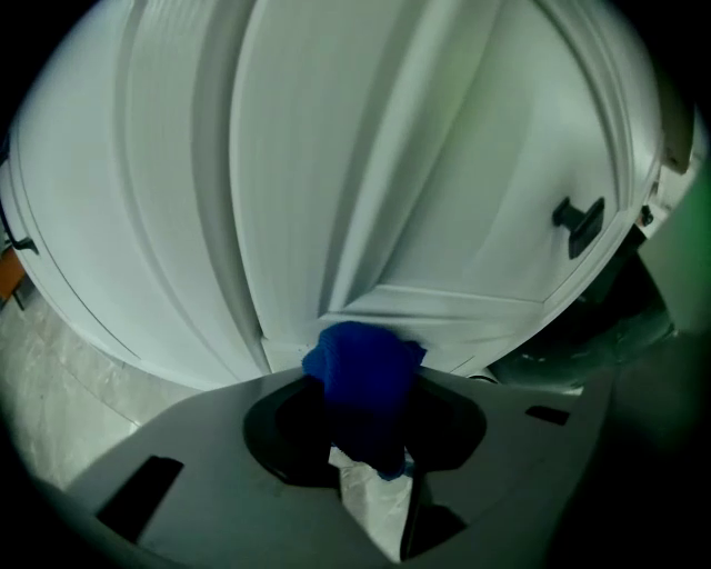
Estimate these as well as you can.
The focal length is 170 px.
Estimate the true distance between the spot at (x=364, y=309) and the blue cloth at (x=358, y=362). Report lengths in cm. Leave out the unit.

3.0

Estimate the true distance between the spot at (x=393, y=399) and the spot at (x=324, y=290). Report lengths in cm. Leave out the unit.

5.6

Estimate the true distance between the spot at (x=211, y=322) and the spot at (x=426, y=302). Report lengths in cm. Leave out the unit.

12.0

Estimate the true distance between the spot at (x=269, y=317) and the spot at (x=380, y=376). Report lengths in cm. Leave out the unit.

6.0

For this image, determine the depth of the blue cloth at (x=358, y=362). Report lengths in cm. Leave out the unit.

6.8

